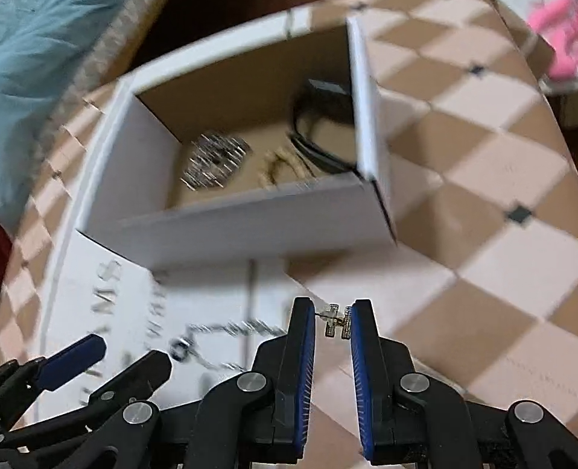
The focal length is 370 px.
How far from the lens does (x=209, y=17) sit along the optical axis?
140.9cm

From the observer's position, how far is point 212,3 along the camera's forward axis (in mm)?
1481

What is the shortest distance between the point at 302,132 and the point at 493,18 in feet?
0.644

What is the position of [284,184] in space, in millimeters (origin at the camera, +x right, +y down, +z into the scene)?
(-3, -33, 246)

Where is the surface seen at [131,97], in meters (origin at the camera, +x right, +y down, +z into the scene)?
(-0.123, -0.102, 0.254)

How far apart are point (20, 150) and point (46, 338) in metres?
0.311

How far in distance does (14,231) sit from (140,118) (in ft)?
1.163

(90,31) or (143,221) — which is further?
(90,31)

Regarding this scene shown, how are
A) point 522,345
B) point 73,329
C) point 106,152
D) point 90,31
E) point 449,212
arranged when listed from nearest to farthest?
point 522,345, point 449,212, point 106,152, point 73,329, point 90,31

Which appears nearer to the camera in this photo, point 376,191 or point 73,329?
point 376,191

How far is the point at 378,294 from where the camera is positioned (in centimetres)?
19.3

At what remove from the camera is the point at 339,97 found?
224 millimetres

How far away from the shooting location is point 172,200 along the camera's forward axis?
28.5cm

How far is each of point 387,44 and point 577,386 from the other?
28.1cm

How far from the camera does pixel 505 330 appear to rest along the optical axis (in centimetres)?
15.7

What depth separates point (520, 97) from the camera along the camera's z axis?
0.667 feet

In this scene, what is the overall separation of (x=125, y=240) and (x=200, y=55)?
264mm

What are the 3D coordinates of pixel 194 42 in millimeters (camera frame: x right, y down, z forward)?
(-404, -771, 1341)

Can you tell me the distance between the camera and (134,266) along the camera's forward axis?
275mm

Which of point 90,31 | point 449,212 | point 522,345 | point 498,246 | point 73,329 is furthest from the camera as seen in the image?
point 90,31

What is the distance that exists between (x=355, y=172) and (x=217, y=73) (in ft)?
0.393

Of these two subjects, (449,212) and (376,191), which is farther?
(449,212)

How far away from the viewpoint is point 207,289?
0.782 feet
